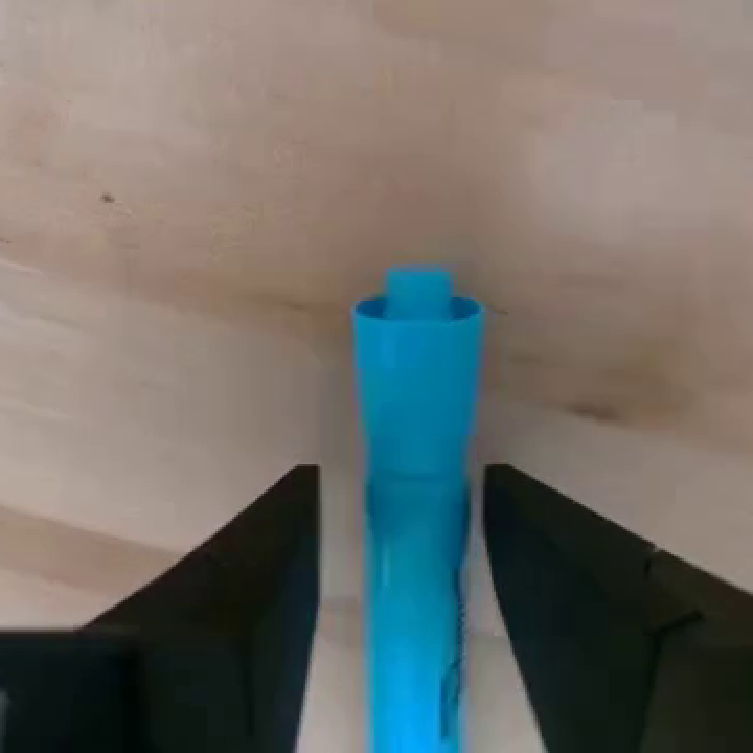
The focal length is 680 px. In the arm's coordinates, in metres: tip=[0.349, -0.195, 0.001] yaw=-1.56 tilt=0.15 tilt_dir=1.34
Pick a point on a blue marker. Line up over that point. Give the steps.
Blue marker: pixel (413, 452)
Going straight down, the gripper lands at: (409, 500)
Offset right in the picture: about 0.000 m
Offset up in the picture: about 0.012 m
Picture right, in the arm's axes = (cos(yaw), sin(yaw)) = (cos(-1.56), sin(-1.56)) = (0.011, -1.000)
Picture up, in the arm's axes = (-sin(yaw), cos(yaw)) = (1.000, 0.011)
Move = offset right * picture right + offset up * picture up = 0.000 * (0.011, -1.000) + 0.012 * (1.000, 0.011) = (0.012, 0.000) m
Target = tip + move = (0.349, -0.195) + (0.012, 0.000) = (0.361, -0.195) m
Distance to move = sqrt(0.012^2 + 0.000^2) = 0.012 m
Lined up already (within 0.02 m)? 0.012 < 0.02, so yes
